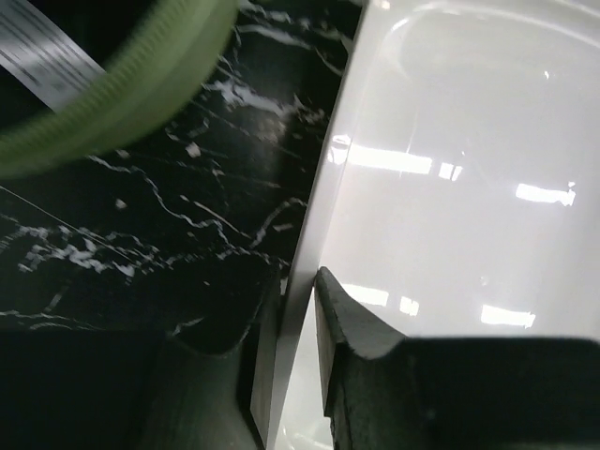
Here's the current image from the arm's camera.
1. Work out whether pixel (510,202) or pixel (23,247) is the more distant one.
pixel (510,202)
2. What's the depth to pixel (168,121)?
19.3cm
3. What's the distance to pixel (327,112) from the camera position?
20.5cm
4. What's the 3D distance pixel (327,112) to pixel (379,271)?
9.8cm
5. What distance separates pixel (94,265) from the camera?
20.0cm
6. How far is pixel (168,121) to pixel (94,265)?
8.9cm
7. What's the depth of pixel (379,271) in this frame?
22.0cm
